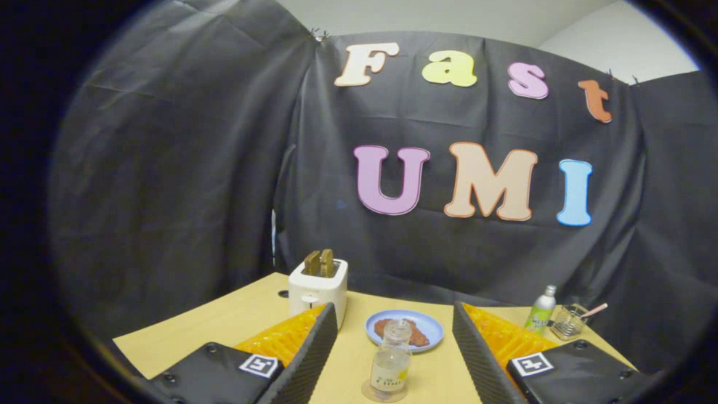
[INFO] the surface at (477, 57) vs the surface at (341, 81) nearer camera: the surface at (477, 57)
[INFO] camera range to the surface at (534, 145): 28.2 inches
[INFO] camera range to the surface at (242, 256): 35.6 inches
